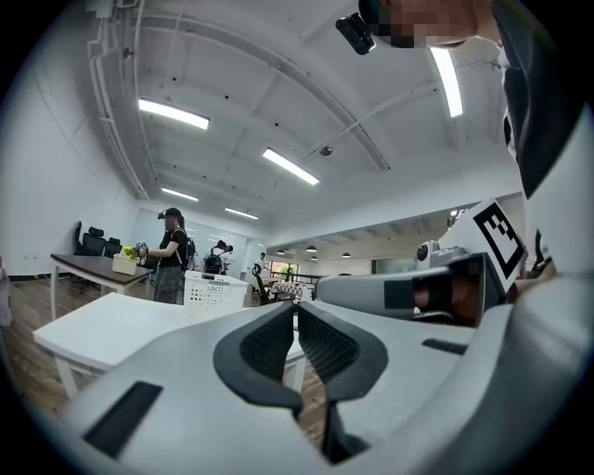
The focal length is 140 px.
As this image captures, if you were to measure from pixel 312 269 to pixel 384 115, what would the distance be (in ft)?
18.51

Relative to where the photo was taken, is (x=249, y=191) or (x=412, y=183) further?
(x=249, y=191)

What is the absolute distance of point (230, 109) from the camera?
1.97 m

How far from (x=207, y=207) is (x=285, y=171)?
3618mm

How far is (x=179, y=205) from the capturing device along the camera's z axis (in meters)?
4.45

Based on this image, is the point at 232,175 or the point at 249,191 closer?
the point at 232,175

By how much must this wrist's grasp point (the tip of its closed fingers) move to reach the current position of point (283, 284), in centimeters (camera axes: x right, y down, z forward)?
(-27.5, 107.5, 292.0)

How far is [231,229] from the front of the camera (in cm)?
556.5

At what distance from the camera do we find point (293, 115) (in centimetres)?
209.6

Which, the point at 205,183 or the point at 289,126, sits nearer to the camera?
the point at 289,126

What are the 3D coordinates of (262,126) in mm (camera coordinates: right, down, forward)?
(-668, -2170, 2374)

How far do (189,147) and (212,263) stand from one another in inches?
122.05

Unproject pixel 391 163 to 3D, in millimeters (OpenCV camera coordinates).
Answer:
(2196, -1621, 2648)

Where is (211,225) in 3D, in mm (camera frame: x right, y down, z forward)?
(-3370, -332, 5112)

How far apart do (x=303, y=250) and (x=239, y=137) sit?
4.73m

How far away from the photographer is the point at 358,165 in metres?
3.04

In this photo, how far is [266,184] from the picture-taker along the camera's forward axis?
4.42 metres

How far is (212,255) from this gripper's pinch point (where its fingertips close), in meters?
2.81

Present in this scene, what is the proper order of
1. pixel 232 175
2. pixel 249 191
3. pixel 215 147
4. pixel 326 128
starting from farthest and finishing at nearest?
pixel 249 191
pixel 232 175
pixel 215 147
pixel 326 128

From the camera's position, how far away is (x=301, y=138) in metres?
2.60

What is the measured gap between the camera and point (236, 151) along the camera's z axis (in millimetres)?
3065

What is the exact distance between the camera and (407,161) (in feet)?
7.72

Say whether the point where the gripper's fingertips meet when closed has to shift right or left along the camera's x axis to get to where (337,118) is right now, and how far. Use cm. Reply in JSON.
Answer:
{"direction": "right", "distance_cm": 68.2}

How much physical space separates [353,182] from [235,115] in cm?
314.7

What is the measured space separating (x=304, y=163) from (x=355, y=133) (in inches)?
57.18

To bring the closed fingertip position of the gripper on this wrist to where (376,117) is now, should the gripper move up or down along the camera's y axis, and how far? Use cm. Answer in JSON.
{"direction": "up", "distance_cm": 202.1}

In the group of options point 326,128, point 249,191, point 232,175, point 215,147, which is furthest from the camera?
point 249,191
